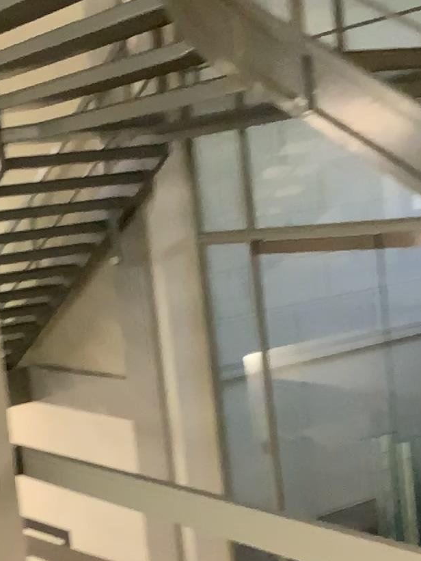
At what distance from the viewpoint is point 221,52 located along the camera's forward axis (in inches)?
195

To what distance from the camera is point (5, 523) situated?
9.48 feet

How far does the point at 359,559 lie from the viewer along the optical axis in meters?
1.83

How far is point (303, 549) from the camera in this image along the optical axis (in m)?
1.91

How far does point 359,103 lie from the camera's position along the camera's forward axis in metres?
4.59

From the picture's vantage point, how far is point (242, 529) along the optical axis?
210cm

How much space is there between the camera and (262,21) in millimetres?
5008
